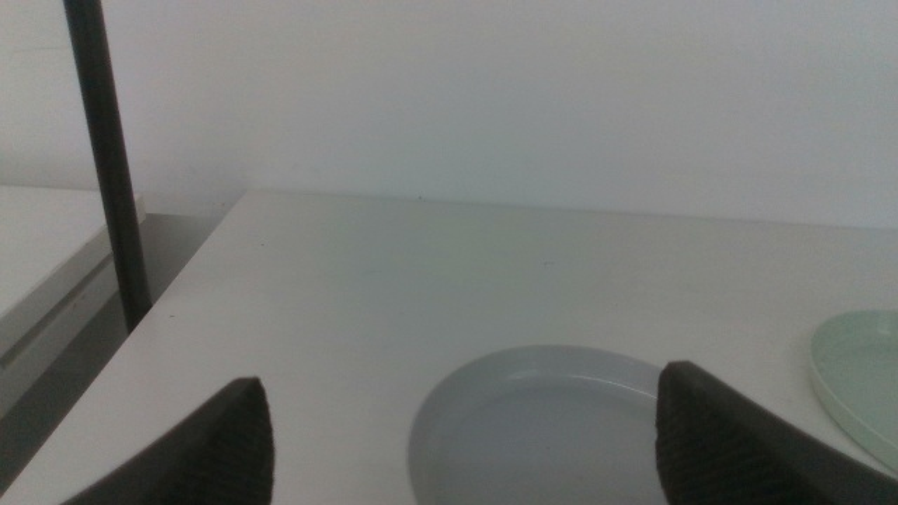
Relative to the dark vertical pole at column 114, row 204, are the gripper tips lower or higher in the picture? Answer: lower
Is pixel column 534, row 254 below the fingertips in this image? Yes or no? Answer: no
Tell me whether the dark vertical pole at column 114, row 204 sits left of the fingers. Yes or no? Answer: yes
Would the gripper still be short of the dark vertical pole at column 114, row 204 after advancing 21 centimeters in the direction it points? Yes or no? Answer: yes
